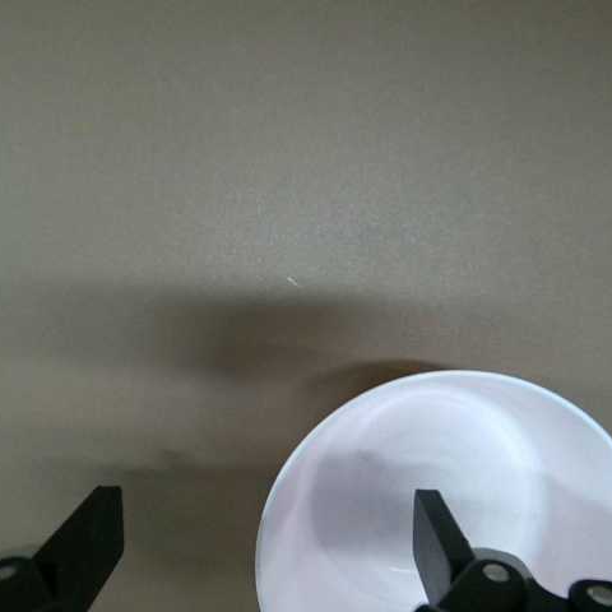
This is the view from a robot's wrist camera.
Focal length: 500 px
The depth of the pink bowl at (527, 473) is 19 centimeters.
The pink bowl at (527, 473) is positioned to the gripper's right.
